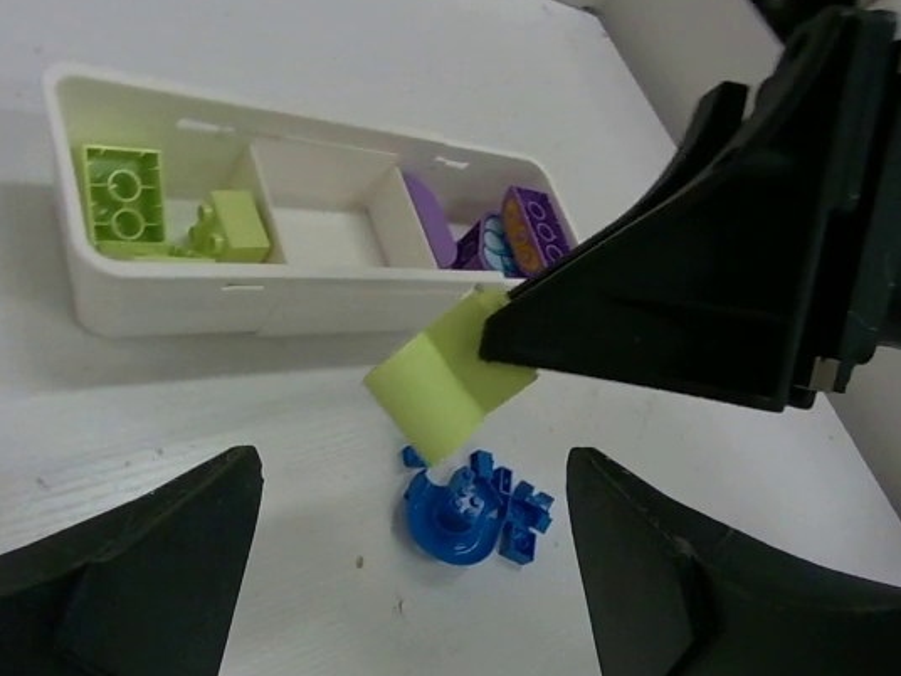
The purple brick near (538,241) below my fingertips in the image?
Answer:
No.
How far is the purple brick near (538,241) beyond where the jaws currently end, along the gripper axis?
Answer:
About 0.24 m along the axis.
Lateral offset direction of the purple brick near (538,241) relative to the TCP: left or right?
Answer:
Right, I think.
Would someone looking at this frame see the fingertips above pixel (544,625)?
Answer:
Yes.
